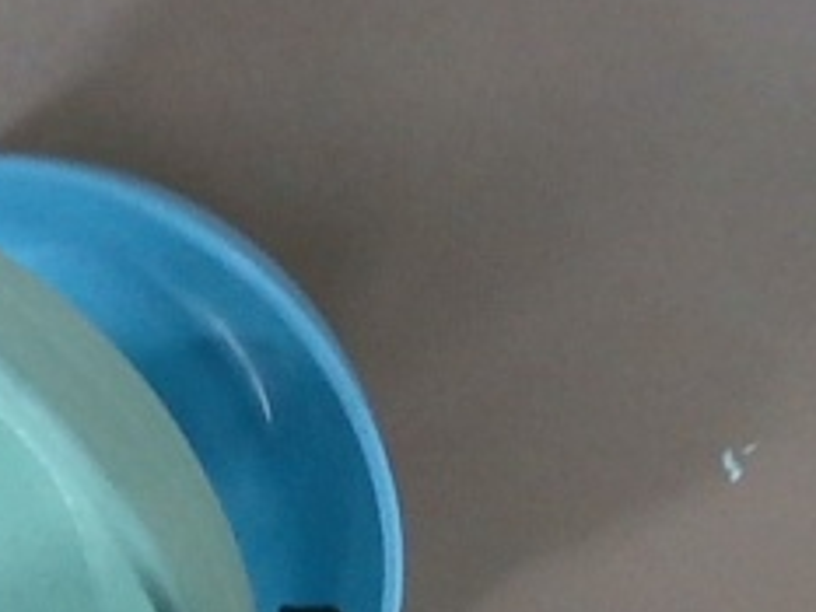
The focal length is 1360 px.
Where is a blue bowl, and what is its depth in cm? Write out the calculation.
Pixel: (236, 347)
Edges: (9, 154), (401, 600)
Span in pixels = √((401 - 9)² + (600 - 154)²) = 594 px
Physical span ≈ 9.3 cm
Distance from the camera = focal length × physical span / span in pixels = 1360 × 9.3 / 594 = 21.3 cm
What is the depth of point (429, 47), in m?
0.245
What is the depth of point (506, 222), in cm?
25.0
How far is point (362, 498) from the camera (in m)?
0.218
